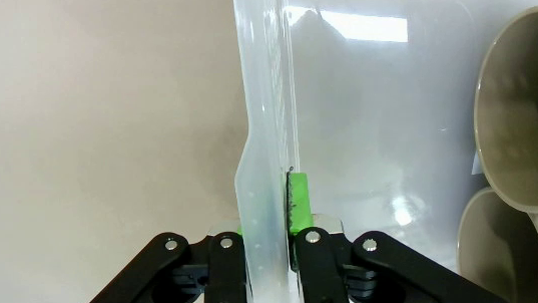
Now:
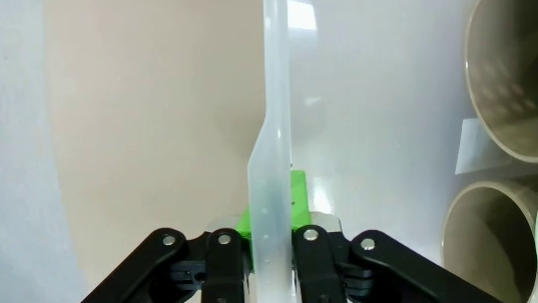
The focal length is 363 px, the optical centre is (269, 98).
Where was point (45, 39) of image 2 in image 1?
out of view
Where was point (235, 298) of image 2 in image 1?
on the gripper
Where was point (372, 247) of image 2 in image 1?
on the gripper
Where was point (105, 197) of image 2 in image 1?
out of view
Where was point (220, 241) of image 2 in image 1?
on the gripper
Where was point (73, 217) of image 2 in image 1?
out of view
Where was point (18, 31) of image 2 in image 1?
out of view
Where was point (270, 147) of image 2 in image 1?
moved
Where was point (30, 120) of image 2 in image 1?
out of view
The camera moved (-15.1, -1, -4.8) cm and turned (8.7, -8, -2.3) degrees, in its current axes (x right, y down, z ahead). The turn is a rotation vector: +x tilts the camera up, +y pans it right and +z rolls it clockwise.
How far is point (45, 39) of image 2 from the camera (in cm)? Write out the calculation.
In image 1: out of view, so can't triangulate
Depth ≈ 31.5 cm
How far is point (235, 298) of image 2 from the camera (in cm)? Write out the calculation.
In image 1: it moves with the camera, so can't triangulate
Depth ≈ 8.3 cm
